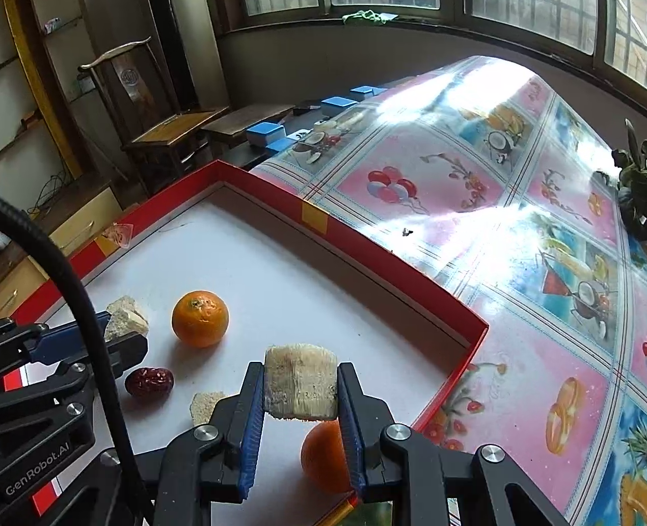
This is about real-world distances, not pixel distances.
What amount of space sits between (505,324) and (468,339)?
0.043m

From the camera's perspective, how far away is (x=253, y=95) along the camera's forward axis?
1.670 meters

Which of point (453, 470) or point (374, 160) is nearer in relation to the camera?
point (453, 470)

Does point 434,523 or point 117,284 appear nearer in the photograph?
point 434,523

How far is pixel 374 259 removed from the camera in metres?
0.197

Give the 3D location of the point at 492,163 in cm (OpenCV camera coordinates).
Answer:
(18.1, -10.9, 29.0)

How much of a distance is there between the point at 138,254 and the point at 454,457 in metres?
0.262

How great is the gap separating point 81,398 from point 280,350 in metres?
0.085

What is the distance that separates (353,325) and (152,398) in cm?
12.8

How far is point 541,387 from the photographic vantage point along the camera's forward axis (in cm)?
15.0

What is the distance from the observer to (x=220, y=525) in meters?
0.107

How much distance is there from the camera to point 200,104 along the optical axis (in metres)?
1.537

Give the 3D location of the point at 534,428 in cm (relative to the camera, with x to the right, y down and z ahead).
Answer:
(12.6, 9.0, 13.3)

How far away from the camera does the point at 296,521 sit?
4.35 inches

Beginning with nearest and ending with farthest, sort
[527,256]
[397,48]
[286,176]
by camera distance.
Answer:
[527,256], [286,176], [397,48]

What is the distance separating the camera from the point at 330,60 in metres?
1.281

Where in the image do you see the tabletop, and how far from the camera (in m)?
(522,288), 0.201 m

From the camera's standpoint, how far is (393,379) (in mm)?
160
